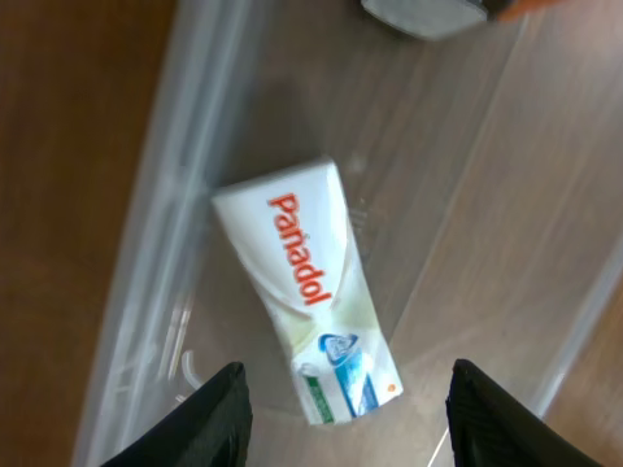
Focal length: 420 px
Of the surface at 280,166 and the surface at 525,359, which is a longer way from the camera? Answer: The surface at 525,359
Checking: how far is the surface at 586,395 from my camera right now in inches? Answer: 10.1 inches
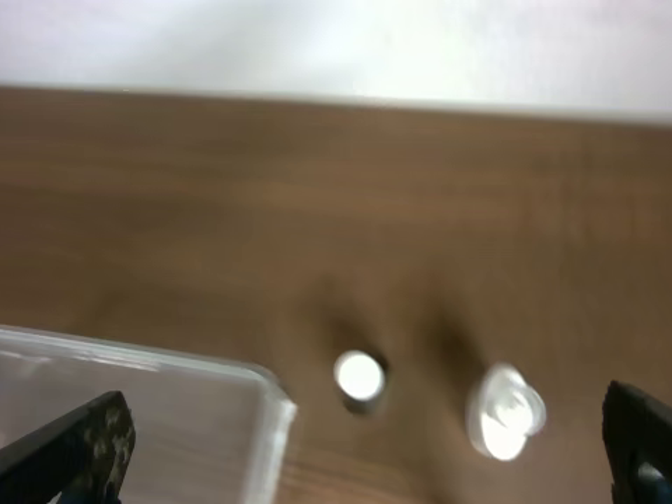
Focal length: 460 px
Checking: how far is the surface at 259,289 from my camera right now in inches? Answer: 18.8 inches
